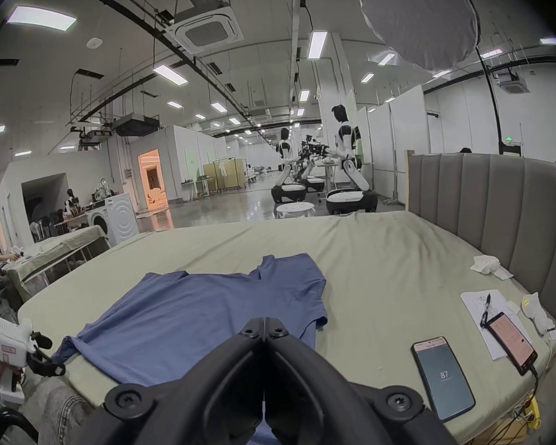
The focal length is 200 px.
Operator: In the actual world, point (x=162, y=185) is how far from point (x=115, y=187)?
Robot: 204.3 cm
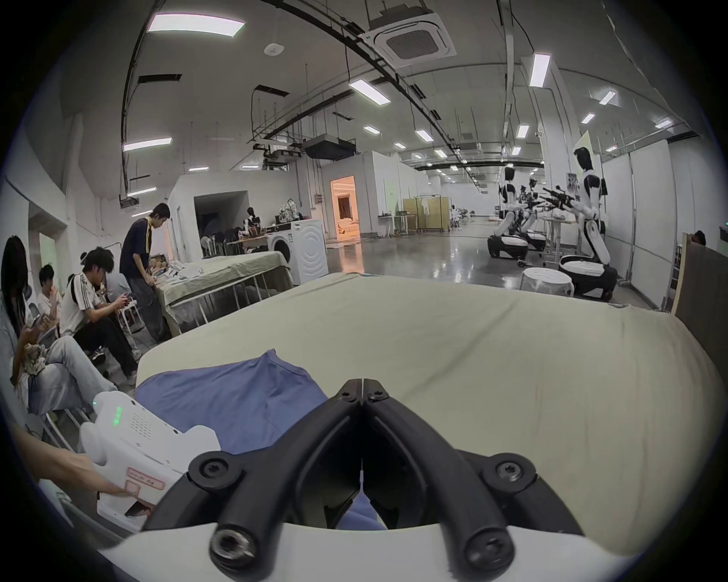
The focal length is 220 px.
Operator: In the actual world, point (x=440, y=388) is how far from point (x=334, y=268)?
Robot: 350.1 cm
